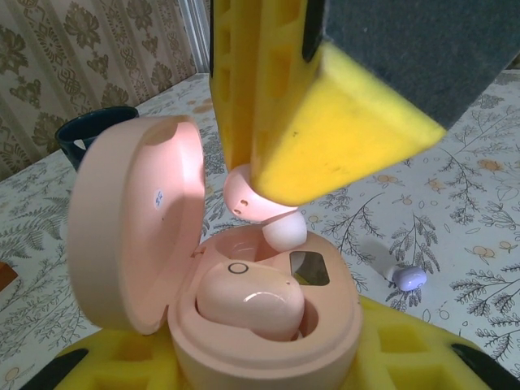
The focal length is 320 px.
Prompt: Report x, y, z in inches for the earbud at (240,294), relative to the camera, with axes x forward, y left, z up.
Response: (2.3, 0.2, -0.7)

